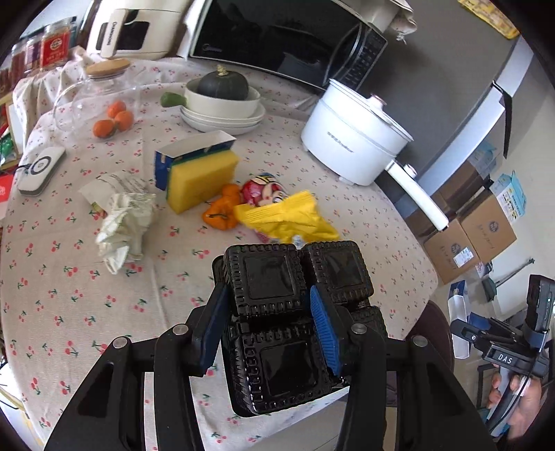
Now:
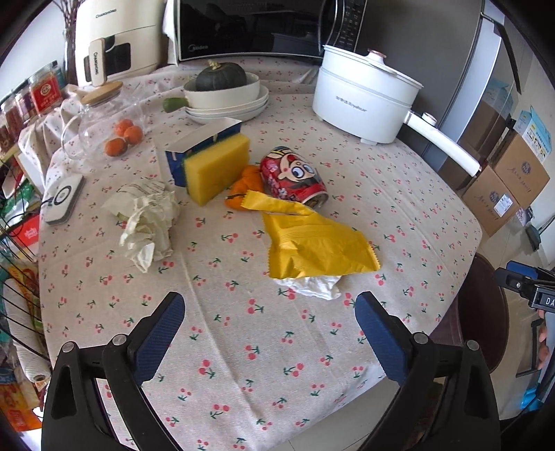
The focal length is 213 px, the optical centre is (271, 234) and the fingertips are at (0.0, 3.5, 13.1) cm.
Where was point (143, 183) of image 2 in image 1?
[124, 177]
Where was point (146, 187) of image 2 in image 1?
[126, 182]
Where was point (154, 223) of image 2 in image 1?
[132, 226]
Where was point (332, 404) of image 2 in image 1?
[282, 423]
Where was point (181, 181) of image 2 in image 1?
[163, 184]
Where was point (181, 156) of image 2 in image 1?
[170, 161]
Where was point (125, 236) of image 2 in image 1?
[103, 235]
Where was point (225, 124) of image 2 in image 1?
[219, 138]
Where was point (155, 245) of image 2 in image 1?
[129, 248]
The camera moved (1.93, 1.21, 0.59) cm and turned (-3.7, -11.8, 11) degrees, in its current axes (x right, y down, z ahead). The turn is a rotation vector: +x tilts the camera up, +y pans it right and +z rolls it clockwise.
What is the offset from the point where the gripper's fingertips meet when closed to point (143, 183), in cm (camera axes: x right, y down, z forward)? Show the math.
Match in image 1: (124, 177)
Lens distortion: too large to triangulate
Depth by eye ≈ 23.4 cm
Right of the camera ≈ -16.6 cm
Down from the camera ≈ -6.5 cm
Offset = (right, down, depth) - fingertips = (-16.6, -6.5, 23.4) - (0.0, 3.5, 13.1) = (-16.6, -10.0, 10.3) cm
Would the fingertips close on that exact spot? no
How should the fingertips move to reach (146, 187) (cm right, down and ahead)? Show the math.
Match in image 1: (126, 182)
Lens distortion: too large to triangulate
Depth by eye ≈ 23.3 cm
Right of the camera ≈ -15.9 cm
Down from the camera ≈ -5.9 cm
Offset = (right, down, depth) - fingertips = (-15.9, -5.9, 23.3) - (0.0, 3.5, 13.1) = (-15.9, -9.4, 10.2) cm
Would the fingertips close on that exact spot? no
